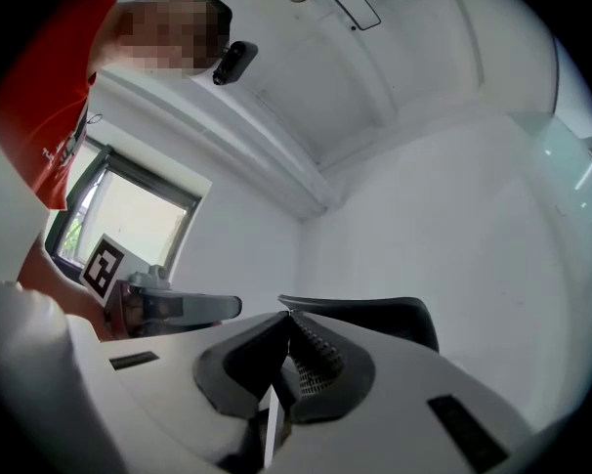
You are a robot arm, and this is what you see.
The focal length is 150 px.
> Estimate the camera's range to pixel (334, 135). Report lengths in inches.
82.2
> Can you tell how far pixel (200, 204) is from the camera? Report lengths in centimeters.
91.8
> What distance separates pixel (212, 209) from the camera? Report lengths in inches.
38.5
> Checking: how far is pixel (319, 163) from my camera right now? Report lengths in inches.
88.3
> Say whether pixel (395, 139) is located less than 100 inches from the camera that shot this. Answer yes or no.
Yes
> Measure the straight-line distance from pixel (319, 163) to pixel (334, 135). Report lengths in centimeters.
54.7
